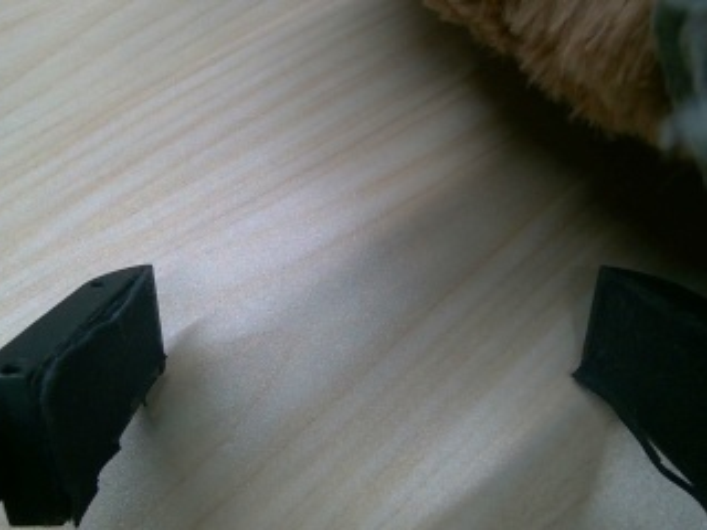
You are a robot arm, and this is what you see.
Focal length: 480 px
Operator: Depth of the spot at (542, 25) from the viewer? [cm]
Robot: 9.2
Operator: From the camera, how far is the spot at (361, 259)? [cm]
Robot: 11.3
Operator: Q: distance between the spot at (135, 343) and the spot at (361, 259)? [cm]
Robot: 5.3
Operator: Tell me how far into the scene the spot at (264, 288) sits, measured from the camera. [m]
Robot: 0.109
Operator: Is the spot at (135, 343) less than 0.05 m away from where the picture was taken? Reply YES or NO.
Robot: NO
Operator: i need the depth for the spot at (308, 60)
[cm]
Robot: 14.2
